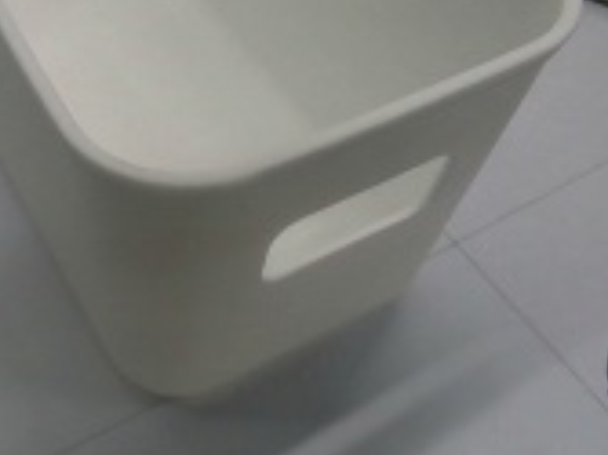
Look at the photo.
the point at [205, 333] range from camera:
16cm
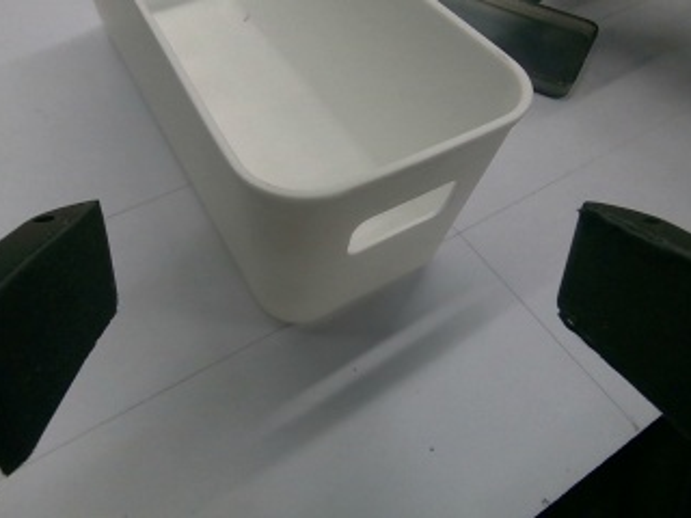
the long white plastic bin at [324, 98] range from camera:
26cm
